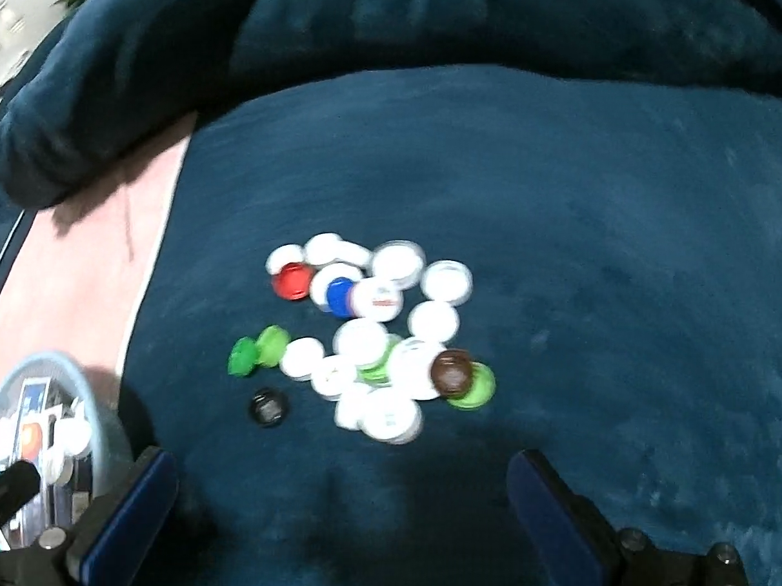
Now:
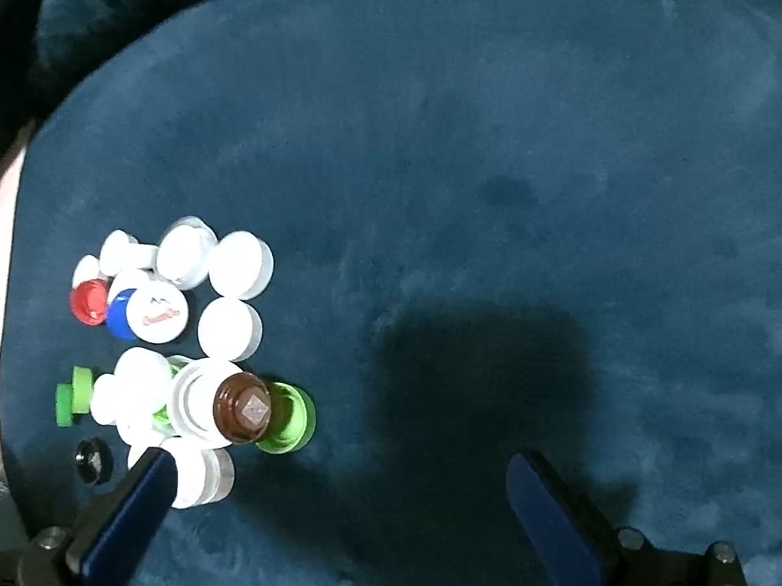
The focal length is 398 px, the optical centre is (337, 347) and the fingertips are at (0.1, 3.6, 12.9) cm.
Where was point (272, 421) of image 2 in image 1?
[465, 387]
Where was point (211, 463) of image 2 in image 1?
[414, 409]
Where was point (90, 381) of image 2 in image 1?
[285, 341]
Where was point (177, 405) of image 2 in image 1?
[392, 366]
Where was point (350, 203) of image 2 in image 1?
[522, 260]
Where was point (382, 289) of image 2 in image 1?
[538, 318]
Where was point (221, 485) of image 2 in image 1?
[416, 429]
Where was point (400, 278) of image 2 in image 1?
[550, 314]
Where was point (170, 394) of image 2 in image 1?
[396, 354]
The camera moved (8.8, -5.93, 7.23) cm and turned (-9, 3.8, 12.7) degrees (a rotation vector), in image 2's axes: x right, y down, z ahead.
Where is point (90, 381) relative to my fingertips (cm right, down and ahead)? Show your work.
In image 1: (285, 341)
Lens distortion: too large to triangulate
Depth by eye ≈ 20.8 cm
Right of the camera ≈ -15.0 cm
Down from the camera ≈ 2.1 cm
From the fingertips = (right, down, depth) - fingertips = (-15.0, 2.1, 20.8) - (0.1, 3.6, 12.9) = (-15.1, -1.5, 7.9) cm
If I closed now, would that point be between the fingertips? no
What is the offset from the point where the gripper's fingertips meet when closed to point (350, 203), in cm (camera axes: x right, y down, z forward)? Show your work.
In image 1: (522, 260)
Lens distortion: too large to triangulate
Depth by eye ≈ 17.7 cm
Right of the camera ≈ 0.6 cm
Down from the camera ≈ -6.7 cm
From the fingertips = (right, down, depth) - fingertips = (0.6, -6.7, 17.7) - (0.1, 3.6, 12.9) = (0.5, -10.3, 4.8) cm
If I closed now, would that point be between the fingertips? no
